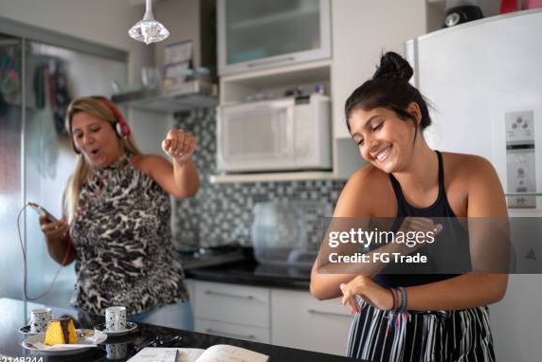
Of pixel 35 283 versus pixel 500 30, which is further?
pixel 35 283

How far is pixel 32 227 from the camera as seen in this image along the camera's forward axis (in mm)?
2641

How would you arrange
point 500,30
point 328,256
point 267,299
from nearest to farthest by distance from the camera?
1. point 328,256
2. point 500,30
3. point 267,299

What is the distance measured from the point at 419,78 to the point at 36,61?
1937mm

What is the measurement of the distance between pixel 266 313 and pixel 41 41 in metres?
1.82

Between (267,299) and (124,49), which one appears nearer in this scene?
(267,299)

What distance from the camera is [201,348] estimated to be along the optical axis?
1.27m

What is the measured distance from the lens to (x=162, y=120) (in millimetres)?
3441

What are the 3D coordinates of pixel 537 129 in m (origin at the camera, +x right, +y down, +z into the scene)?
(0.88, -0.17, 1.72)

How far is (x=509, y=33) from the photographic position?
177 centimetres

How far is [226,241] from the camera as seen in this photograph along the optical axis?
10.7 feet

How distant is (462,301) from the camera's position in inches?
46.9

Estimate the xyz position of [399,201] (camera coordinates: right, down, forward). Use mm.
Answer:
(332, 53, 1338)

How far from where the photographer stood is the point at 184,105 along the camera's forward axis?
3195 millimetres

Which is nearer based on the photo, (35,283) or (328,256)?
(328,256)

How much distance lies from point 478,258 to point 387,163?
0.32 m

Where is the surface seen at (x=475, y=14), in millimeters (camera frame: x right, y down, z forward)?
(787, -641, 1997)

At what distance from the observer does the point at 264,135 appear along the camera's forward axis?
2.65 m

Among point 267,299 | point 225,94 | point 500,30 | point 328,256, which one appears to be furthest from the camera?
point 225,94

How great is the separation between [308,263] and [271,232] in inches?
11.9

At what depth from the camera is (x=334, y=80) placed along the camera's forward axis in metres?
2.49

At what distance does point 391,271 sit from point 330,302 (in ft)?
3.25

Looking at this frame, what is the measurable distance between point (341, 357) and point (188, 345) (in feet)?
1.26
